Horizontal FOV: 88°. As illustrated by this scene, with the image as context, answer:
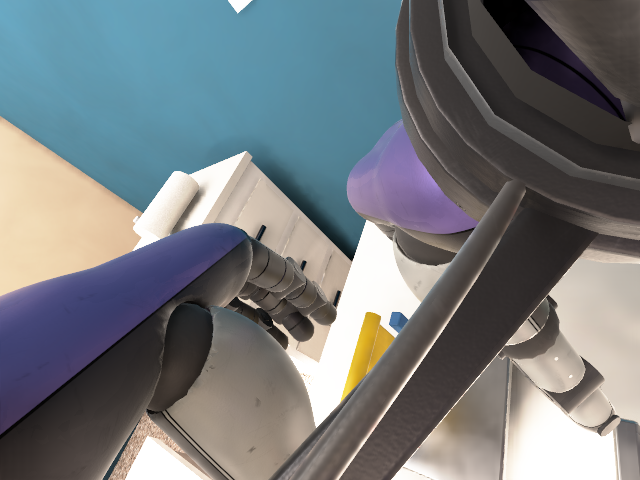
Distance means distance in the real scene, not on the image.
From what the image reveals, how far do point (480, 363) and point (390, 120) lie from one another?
3.342ft

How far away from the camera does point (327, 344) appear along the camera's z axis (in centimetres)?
49.3

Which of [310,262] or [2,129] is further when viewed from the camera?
[2,129]

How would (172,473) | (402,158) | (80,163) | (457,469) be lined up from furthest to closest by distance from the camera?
(80,163) > (172,473) > (457,469) > (402,158)

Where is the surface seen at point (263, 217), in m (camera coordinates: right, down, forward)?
(-0.205, -0.082, 1.206)

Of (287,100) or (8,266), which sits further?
(8,266)

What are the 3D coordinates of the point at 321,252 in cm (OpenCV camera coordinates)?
(0.6, 5.4, 143.0)

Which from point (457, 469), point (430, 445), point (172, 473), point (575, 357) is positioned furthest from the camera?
point (172, 473)

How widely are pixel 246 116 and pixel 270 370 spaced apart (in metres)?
1.17

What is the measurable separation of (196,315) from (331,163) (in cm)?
114.9

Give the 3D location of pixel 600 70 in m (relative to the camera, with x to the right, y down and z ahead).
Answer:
(0.018, -0.011, 0.021)

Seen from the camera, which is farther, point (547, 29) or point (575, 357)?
point (575, 357)

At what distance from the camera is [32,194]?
6.149 ft

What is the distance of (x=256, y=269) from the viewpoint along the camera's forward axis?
0.757 feet

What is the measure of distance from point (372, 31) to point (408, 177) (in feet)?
2.74

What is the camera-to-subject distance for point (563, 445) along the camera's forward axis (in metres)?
0.28

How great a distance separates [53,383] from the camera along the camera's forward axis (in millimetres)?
76

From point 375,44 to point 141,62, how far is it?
0.81m

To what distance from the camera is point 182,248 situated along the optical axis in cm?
14.8

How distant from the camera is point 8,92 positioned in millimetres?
1566

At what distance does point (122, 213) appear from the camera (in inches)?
87.08

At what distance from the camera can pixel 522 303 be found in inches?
2.11

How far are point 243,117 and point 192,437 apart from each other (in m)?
1.20
